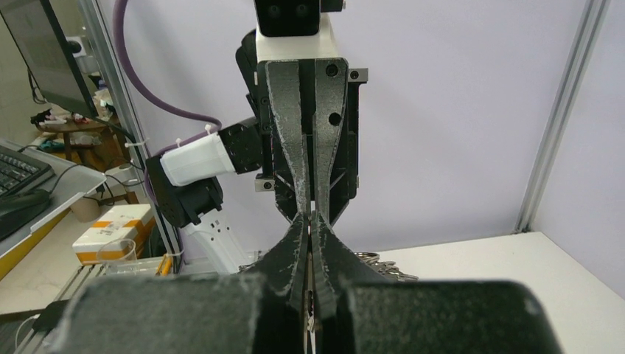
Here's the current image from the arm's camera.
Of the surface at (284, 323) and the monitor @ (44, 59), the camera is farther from the monitor @ (44, 59).
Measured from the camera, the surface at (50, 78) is 0.58 m away.
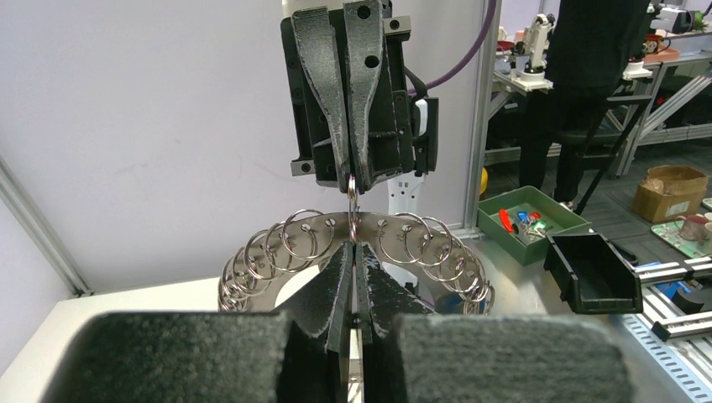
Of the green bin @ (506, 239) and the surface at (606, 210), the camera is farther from the surface at (606, 210).
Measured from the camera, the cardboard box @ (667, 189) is 2.11 m away.
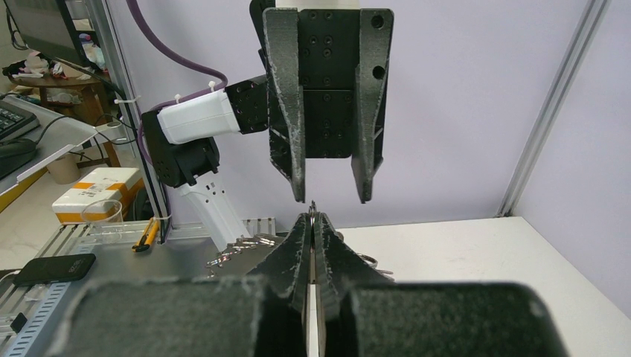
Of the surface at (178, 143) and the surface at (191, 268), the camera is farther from the surface at (191, 268).
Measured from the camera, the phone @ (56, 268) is 0.73 m away.
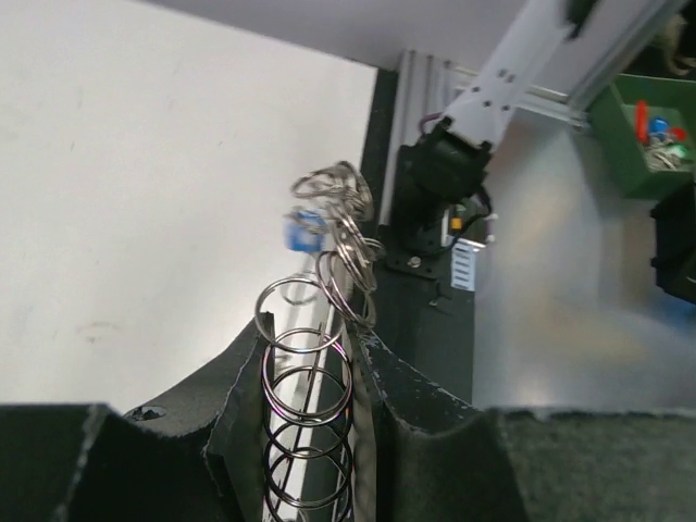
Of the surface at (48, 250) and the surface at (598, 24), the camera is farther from the surface at (598, 24).
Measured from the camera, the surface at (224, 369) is 0.09 m away.
